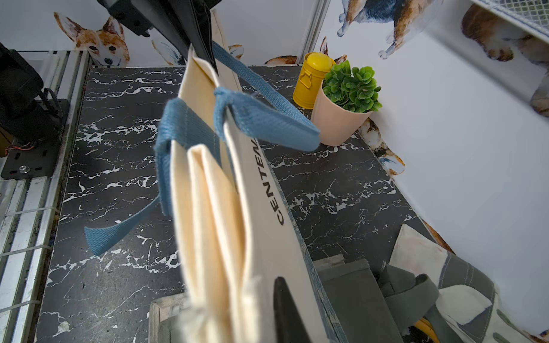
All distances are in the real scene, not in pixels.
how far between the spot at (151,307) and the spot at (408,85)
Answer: 649 millimeters
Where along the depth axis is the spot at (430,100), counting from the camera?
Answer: 457 millimeters
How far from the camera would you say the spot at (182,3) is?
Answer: 153 millimeters
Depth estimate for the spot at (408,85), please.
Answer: 494 millimeters
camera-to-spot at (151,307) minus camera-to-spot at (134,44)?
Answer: -322 millimeters
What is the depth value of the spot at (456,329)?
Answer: 349 millimeters
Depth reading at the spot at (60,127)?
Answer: 403 millimeters
